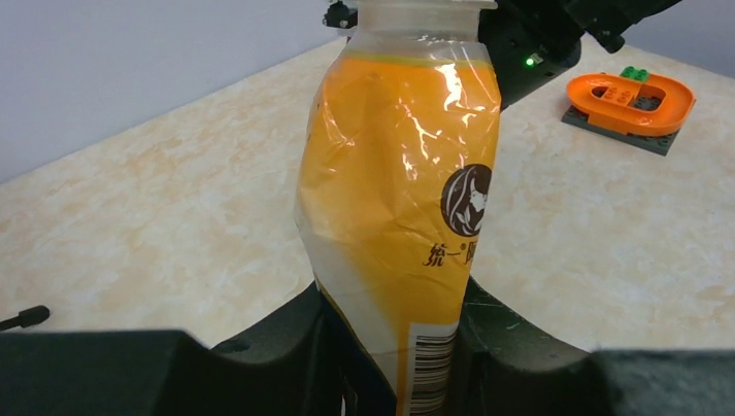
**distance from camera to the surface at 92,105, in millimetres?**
approximately 603 mm

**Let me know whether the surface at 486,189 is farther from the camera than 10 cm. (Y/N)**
N

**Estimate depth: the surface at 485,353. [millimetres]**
approximately 69 mm

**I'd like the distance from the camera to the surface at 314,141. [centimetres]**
approximately 8.9 cm

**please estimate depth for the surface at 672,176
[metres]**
approximately 0.470 m

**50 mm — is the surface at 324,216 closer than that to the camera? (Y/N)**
N

